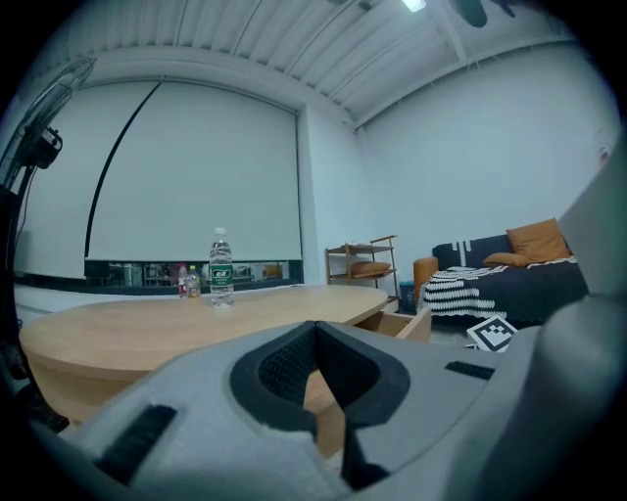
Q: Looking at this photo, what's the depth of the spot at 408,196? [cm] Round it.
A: 161 cm
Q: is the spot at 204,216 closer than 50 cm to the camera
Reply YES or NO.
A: NO
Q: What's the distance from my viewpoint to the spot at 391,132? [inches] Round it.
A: 67 in
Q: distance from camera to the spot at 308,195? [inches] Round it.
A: 54 in
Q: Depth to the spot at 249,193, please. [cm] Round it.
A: 116 cm
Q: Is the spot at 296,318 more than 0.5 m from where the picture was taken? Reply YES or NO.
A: NO
